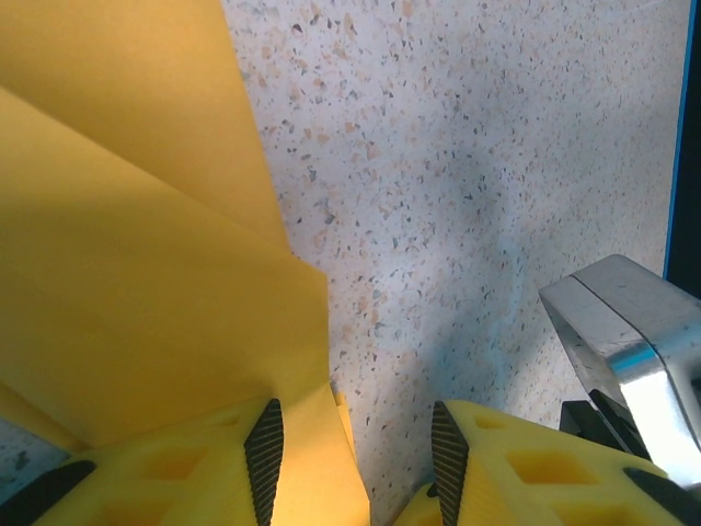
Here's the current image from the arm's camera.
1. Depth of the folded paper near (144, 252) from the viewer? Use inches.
2.8 inches
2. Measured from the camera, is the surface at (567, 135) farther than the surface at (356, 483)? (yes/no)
yes
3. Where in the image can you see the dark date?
I can't spot any dark date.
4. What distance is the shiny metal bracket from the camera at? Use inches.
3.4 inches
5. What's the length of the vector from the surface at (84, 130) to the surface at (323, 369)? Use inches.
2.8 inches
